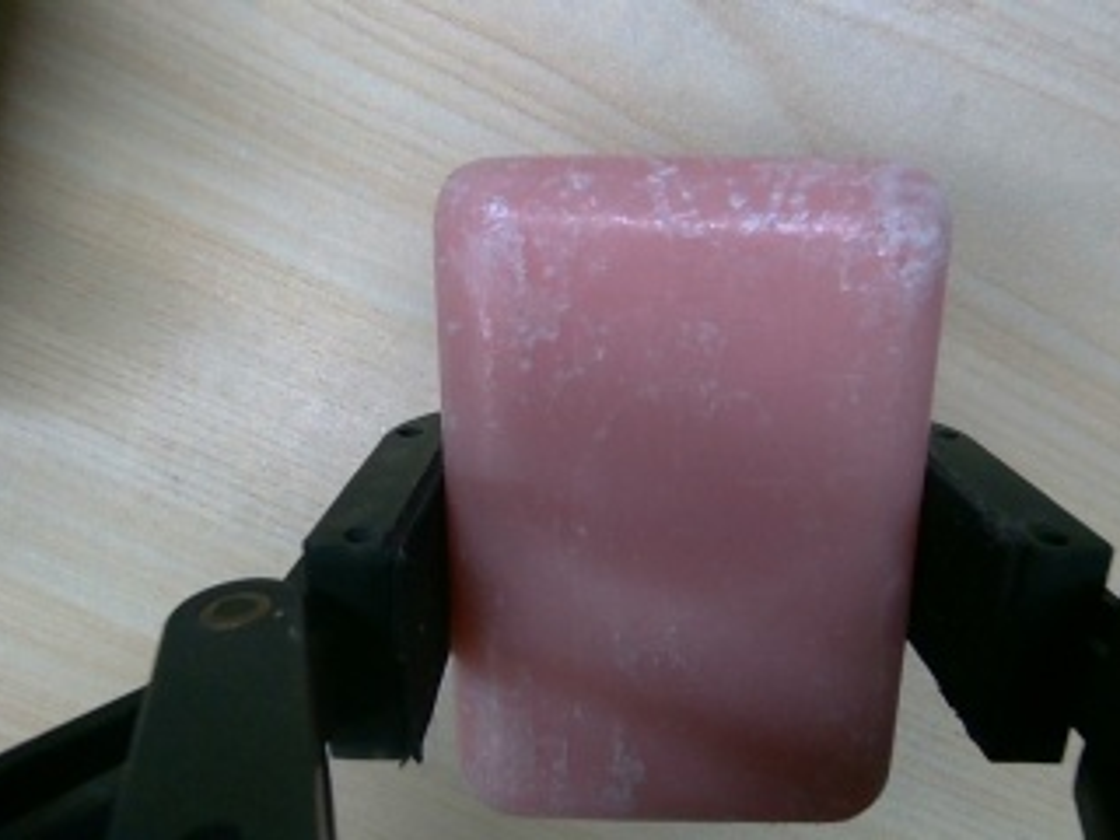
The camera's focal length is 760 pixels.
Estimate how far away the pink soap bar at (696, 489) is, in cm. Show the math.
Actual size ≈ 4.4 cm
Endpoints: (448, 485), (917, 493)
Size in the image = √((917 − 448)² + (493 − 485)²) = 469 px
Depth = focal length × actual size ÷ size in the image = 760 × 4.4 ÷ 469 = 7.1 cm
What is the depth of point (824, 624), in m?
0.07
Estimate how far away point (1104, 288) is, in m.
0.13
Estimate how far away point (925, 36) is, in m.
0.12
